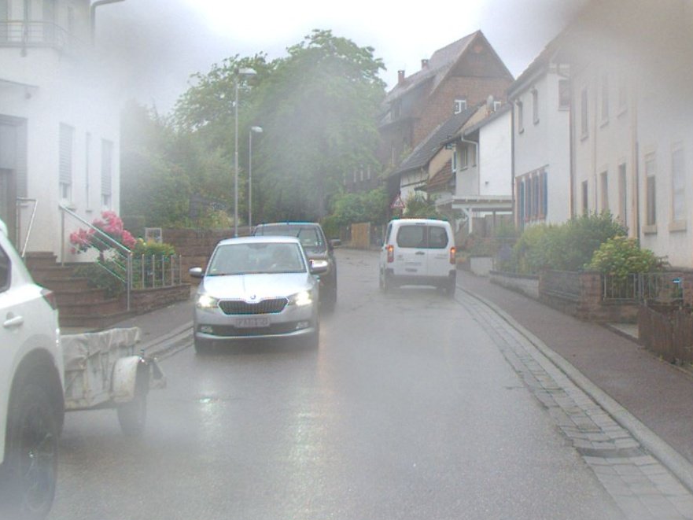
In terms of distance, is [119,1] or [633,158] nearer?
[633,158]

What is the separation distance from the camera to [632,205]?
1090 inches

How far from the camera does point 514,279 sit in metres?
31.7

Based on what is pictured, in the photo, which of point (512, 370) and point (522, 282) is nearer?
point (512, 370)

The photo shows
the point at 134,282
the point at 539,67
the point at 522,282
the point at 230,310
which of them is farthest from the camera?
the point at 539,67

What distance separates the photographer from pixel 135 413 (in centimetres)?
973

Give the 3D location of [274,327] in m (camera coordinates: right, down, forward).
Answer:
(-0.94, 0.84, 16.79)

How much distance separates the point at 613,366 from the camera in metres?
14.1

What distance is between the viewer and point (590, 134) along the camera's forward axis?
34.4 meters

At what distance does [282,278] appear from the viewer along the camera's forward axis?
55.6 feet

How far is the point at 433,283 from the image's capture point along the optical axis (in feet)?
104

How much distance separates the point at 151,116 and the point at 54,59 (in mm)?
23068

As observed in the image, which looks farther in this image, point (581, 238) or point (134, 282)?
point (581, 238)

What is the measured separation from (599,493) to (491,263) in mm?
34342

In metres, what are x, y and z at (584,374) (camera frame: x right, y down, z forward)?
(2.55, 1.18, 13.51)

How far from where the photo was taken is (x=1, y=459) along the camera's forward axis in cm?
625

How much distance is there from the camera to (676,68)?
2299cm

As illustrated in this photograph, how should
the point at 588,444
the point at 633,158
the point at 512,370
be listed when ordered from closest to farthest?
the point at 588,444, the point at 512,370, the point at 633,158

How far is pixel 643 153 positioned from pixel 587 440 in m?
17.6

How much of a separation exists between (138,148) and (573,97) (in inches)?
495

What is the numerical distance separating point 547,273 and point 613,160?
199 inches

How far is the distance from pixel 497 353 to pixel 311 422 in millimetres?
6428

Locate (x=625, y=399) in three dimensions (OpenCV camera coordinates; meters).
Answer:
(2.55, 1.21, 11.50)
